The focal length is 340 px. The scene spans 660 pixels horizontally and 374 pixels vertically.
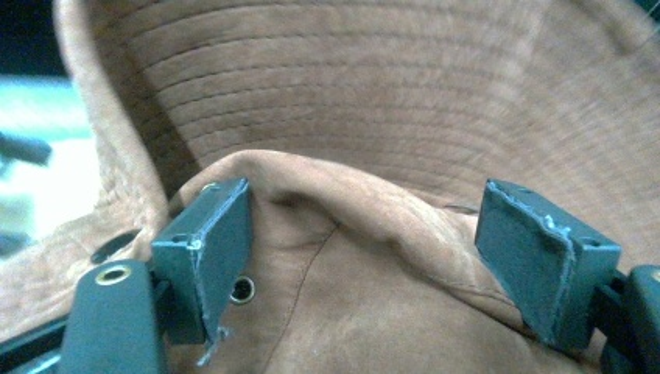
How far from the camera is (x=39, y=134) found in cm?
34.8

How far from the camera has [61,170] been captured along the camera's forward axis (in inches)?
13.38

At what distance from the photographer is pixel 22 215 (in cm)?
30.8

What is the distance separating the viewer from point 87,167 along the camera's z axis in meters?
0.35
